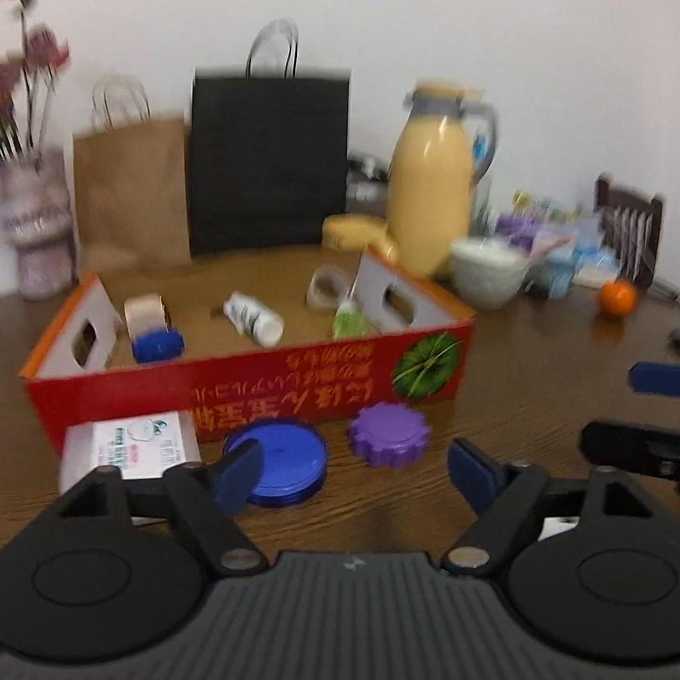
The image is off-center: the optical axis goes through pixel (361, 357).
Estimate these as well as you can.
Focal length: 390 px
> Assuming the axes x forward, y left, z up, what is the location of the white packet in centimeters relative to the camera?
(18.2, 12.0, -5.5)
